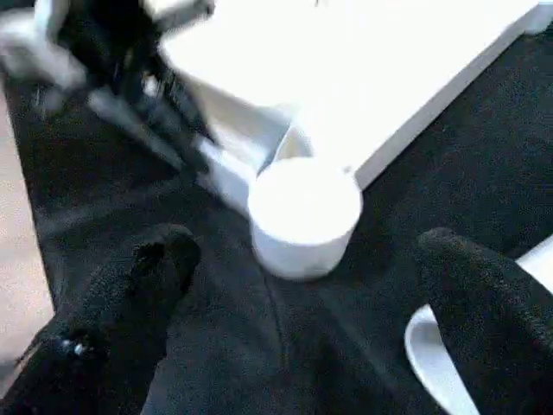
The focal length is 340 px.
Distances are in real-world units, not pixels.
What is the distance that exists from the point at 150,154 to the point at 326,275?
6.86 inches

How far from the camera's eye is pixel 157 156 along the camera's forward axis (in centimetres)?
28.0

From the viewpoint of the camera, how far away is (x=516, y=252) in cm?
22.8

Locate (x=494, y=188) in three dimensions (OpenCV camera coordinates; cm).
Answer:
(17.5, -1.7, 27.1)

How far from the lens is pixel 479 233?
239 millimetres

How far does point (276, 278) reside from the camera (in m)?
0.210

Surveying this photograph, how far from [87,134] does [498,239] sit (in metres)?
0.337

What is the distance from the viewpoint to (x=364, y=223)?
0.789 feet

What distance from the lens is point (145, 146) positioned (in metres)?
0.287

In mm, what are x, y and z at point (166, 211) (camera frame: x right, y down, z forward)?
(-77, 1, 240)

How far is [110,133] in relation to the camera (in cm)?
29.8

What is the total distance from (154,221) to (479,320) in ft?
0.677

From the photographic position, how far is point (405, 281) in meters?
0.210
